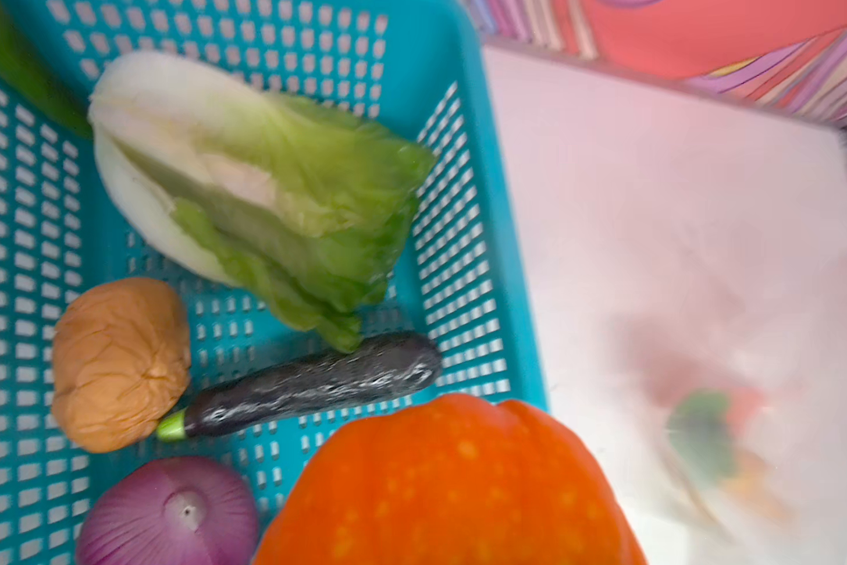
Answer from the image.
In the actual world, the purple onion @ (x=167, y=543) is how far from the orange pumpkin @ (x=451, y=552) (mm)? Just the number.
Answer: 186
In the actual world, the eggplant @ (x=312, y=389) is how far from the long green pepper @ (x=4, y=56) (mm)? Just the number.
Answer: 203
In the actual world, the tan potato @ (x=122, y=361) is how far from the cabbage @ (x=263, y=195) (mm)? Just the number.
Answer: 99
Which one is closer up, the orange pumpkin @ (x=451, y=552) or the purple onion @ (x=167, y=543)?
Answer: orange pumpkin
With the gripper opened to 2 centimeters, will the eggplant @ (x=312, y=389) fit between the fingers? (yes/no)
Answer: no
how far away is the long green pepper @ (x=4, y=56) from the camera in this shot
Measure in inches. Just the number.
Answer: 7.1
